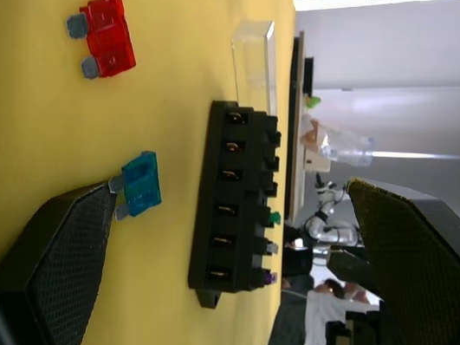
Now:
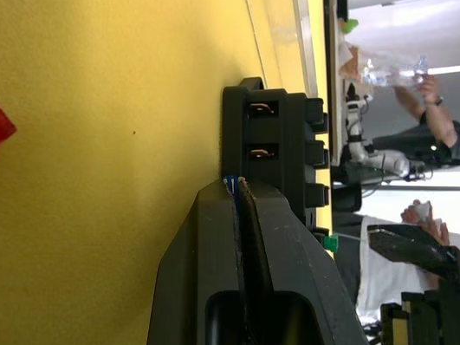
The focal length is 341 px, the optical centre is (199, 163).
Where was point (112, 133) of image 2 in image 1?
[151, 98]
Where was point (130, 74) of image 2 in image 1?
[164, 70]
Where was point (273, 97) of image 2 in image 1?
[245, 111]
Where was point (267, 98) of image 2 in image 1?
[241, 111]
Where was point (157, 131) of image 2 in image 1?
[172, 109]
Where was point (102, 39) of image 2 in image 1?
[154, 45]
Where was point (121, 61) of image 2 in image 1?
[161, 60]
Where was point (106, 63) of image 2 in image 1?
[154, 59]
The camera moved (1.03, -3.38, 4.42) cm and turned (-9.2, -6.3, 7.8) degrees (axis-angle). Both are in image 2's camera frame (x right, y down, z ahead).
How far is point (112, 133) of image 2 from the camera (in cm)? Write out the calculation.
Same point in image 1: (151, 98)
Lens distortion: small
Without the rotation = (151, 98) rotated by (9.2, 6.3, -7.8) degrees = (175, 45)
Disparity in y = 45 − 133 = -88 px
Pixels from centre = 45 − 163 = -118 px
Depth = (focal length × move down − pixels from centre × move ahead) / disparity = (341 × (-3.38) − (-118) × 4.42) / (-88) = (-1152.58 − (-521.56)) / (-88) = -631.02 / (-88) = 7.2 cm
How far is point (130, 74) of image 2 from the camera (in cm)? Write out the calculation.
Same point in image 1: (164, 70)
Lens distortion: small
Without the rotation = (164, 70) rotated by (9.2, 6.3, -7.8) degrees = (184, 12)
Disparity in y = 12 − 74 = -62 px
Pixels from centre = 12 − 163 = -151 px
Depth = (focal length × move down − pixels from centre × move ahead) / disparity = (341 × (-3.38) − (-151) × 4.42) / (-62) = (-1152.58 − (-667.42)) / (-62) = -485.16 / (-62) = 7.8 cm
